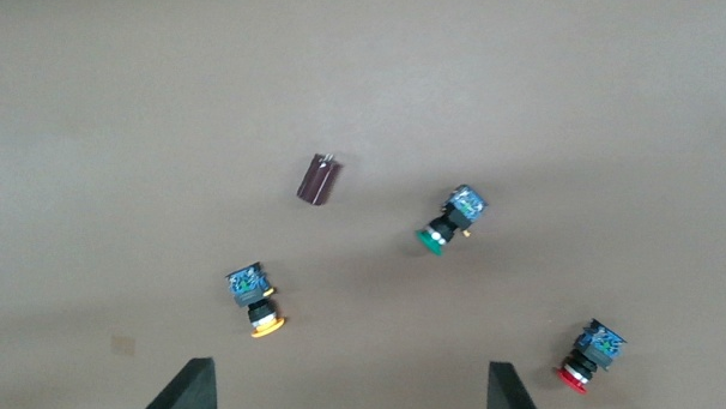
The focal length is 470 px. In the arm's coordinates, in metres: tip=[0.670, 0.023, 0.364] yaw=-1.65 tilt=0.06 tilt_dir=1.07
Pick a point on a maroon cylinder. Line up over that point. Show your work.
Maroon cylinder: at (324, 170)
Spot straight below the gripper: (390, 224)
Gap right in the image ≈ -0.070 m
Gap up in the image ≈ 0.063 m
Image right, in the arm's axes = (cos(yaw), sin(yaw)) = (cos(-1.65), sin(-1.65)) = (-0.079, -0.997)
Image up, in the arm's axes = (-sin(yaw), cos(yaw)) = (0.997, -0.079)
Move = gap right * image right + gap up * image up = -0.070 * (-0.079, -0.997) + 0.063 * (0.997, -0.079) = (0.068, 0.065) m
Goal = tip + move = (0.670, 0.023) + (0.068, 0.065) = (0.738, 0.088) m
Distance to move = sqrt(0.068^2 + 0.065^2) = 0.094 m
Lined up before the move (within 0.02 m)? 0.094 >= 0.02, so no
